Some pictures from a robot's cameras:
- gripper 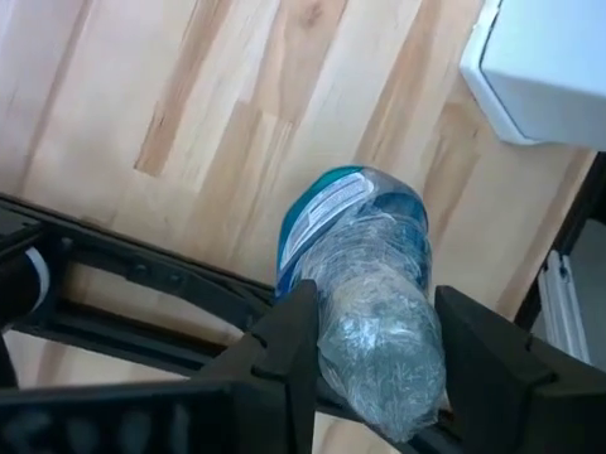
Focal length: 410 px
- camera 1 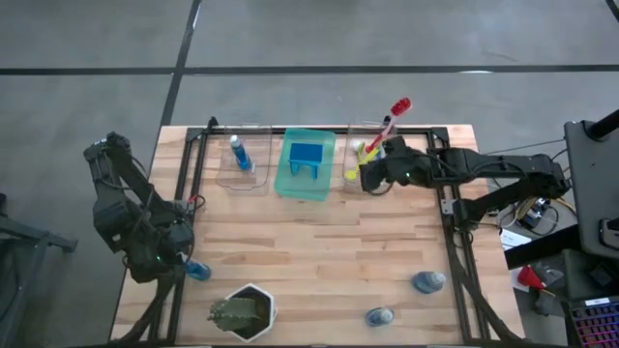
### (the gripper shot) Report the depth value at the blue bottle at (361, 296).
around 9.6 centimetres

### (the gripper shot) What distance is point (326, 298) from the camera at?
around 10.5 centimetres

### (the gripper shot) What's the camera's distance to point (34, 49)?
around 25.6 centimetres

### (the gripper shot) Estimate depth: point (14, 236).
around 24.0 centimetres

